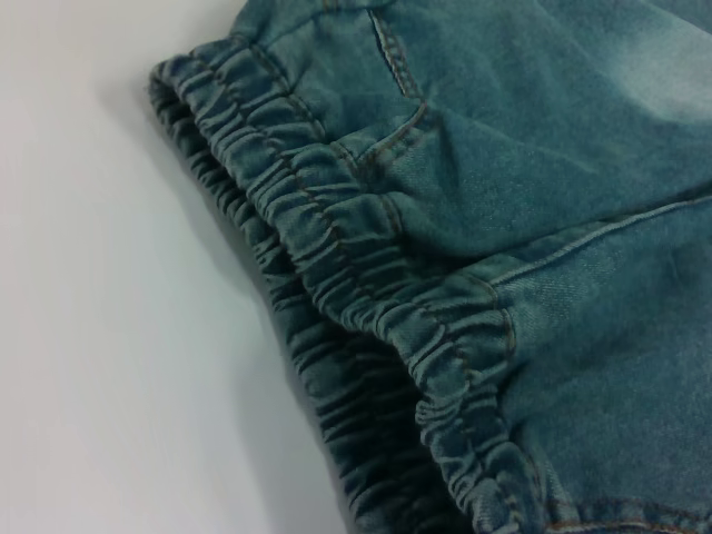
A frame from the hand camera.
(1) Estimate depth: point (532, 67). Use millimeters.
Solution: about 306 millimeters
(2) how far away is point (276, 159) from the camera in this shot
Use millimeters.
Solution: about 228 millimeters
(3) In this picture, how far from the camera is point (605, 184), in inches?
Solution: about 10.9 inches
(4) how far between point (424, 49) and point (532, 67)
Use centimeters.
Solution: about 5.7 centimeters
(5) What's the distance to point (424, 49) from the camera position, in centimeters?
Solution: about 28.0 centimeters
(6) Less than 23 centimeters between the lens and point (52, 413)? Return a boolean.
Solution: true
